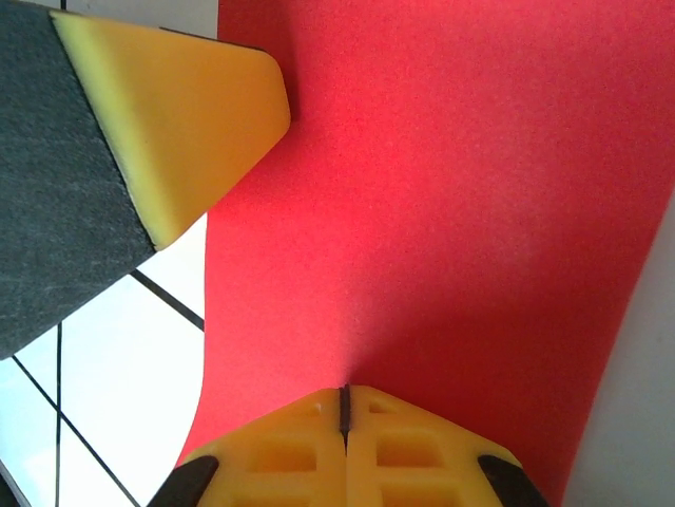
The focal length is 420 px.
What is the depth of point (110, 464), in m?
0.175
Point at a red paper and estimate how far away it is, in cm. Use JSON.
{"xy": [437, 245], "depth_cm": 7.7}
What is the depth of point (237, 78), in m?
0.073
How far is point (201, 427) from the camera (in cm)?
13.1
